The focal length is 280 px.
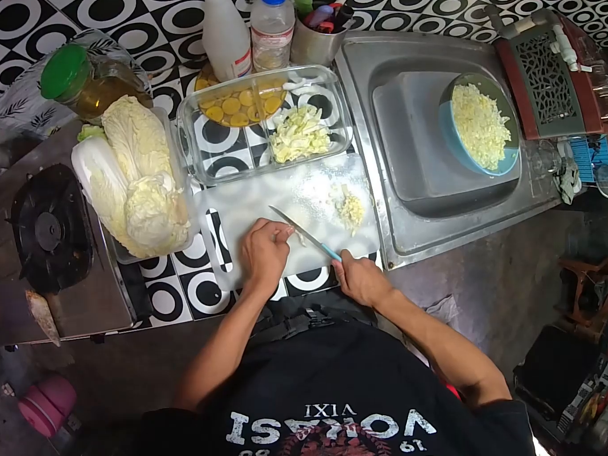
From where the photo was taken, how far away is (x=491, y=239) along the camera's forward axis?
58.90 inches

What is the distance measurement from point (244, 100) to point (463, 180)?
0.473 meters

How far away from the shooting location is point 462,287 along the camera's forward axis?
1510mm

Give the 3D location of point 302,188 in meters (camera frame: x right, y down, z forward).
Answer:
(-0.003, -0.073, 0.504)

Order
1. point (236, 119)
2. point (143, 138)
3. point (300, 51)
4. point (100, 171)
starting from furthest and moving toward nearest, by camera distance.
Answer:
1. point (236, 119)
2. point (300, 51)
3. point (143, 138)
4. point (100, 171)

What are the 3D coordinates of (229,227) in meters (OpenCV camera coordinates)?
(-0.138, -0.001, 0.495)

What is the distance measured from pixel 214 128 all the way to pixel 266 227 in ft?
0.704

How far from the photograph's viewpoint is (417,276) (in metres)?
1.437

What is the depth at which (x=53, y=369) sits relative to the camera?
1116mm

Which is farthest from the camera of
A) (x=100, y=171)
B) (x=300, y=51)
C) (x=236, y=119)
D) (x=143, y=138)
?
(x=236, y=119)

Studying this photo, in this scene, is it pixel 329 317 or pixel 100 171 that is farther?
pixel 329 317

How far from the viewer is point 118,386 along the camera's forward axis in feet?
3.822

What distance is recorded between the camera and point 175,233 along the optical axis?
0.344m

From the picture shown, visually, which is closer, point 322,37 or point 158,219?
point 158,219

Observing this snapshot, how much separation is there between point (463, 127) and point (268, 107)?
0.375 metres

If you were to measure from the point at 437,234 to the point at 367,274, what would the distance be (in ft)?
0.690

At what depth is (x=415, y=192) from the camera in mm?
553

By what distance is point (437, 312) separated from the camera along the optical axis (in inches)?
57.27

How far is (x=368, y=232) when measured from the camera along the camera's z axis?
0.527 m

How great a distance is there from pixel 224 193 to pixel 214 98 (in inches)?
7.23

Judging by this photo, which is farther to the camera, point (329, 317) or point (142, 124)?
point (329, 317)

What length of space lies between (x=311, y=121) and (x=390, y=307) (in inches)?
13.76

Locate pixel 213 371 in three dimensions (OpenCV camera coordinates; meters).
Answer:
(-0.126, 0.202, 0.334)
